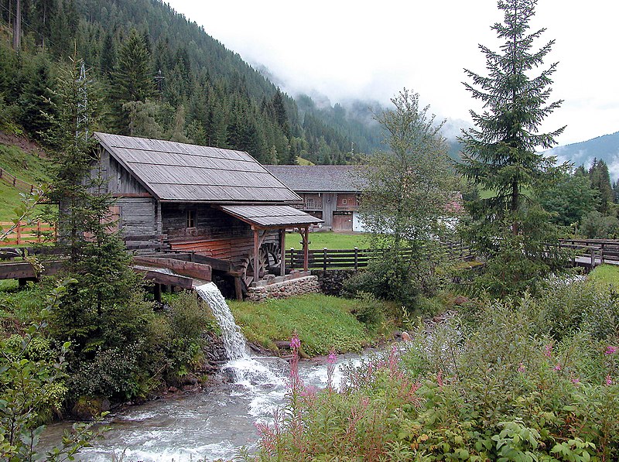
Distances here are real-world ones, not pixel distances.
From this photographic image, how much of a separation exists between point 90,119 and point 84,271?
3.84m

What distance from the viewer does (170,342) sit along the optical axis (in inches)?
525

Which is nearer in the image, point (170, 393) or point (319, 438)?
point (319, 438)

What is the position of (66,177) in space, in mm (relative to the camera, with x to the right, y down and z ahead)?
(-6043, -1330, 11742)

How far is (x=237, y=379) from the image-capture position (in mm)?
14203

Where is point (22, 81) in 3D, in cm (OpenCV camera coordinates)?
(-2731, -1423, 4491)

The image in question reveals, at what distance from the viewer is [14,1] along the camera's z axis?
233 feet

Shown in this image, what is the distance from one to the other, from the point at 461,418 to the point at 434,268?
18.6 metres

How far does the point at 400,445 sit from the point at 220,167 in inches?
830

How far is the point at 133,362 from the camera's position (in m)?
12.1

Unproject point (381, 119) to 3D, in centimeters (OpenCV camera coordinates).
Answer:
(358, -557, 2355)

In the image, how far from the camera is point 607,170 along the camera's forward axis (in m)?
73.2

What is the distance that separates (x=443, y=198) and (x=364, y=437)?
18733mm

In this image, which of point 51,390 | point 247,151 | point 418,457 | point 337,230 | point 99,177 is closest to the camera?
point 418,457

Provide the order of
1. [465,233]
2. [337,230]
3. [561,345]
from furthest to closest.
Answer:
1. [337,230]
2. [465,233]
3. [561,345]

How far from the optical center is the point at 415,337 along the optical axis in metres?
7.32

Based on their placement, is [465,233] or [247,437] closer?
[247,437]

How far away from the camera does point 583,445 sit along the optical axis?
14.4 ft

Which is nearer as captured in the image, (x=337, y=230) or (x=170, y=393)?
(x=170, y=393)

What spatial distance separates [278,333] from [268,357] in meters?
1.73

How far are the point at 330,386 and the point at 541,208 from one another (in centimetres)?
1223

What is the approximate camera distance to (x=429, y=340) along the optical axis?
7094 millimetres

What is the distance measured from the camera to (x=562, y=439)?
501cm
